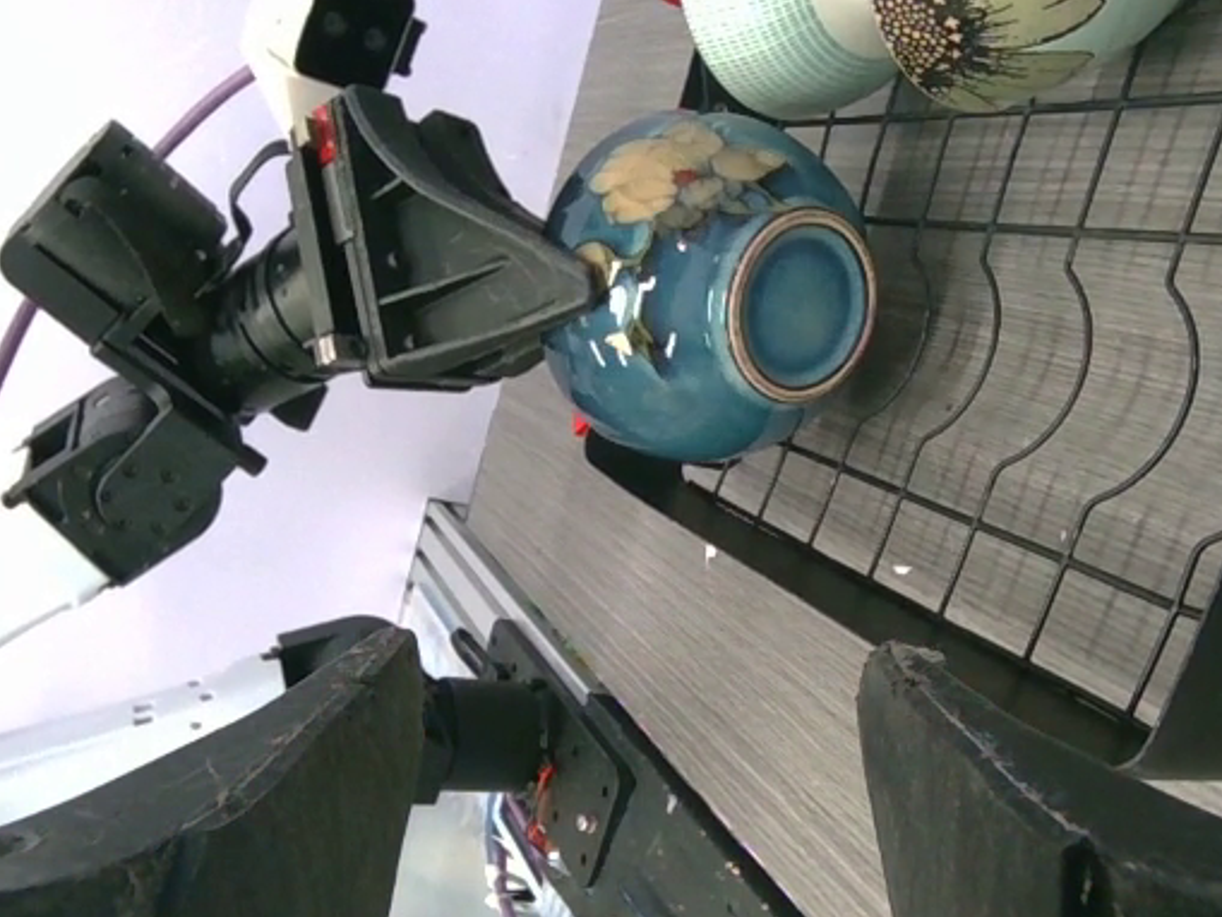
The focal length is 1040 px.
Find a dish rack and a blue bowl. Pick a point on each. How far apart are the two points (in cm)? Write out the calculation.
Dish rack: pixel (1071, 505), depth ≈ 31.5 cm
Blue bowl: pixel (711, 219), depth ≈ 32.5 cm
Gap in the image plane ≈ 14.1 cm
Depth gap = 32.5 - 31.5 = 1.0 cm
Total distance = √(gap in the image plane² + depth gap²) = √(14.1² + 1.0²) = 14.1 cm
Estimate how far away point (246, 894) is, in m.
0.085
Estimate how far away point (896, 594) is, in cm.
36.9
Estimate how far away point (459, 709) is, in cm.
55.9
